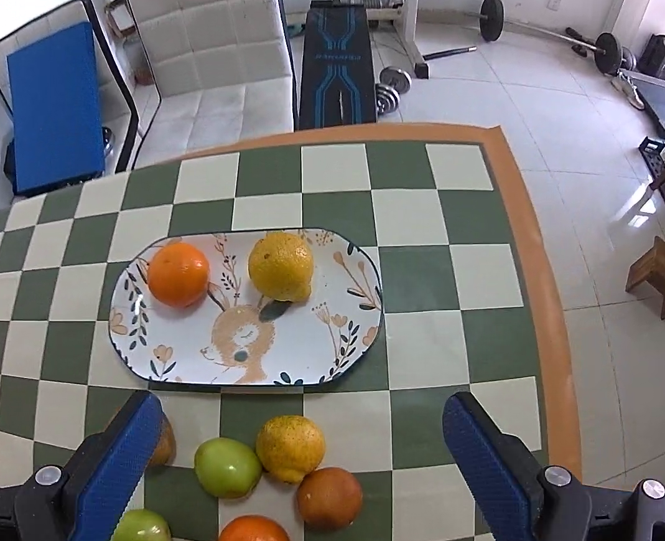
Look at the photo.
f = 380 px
- which farther the surface at (274, 266) vs the surface at (453, 281): The surface at (453, 281).
- the surface at (114, 482) or the surface at (165, 446) nearer camera: The surface at (114, 482).
- the surface at (521, 205) depth: 0.43 metres.
- d(the surface at (453, 281), the surface at (521, 205)): 0.15 metres.
- the surface at (54, 161) or the surface at (513, 462) nearer camera: The surface at (513, 462).
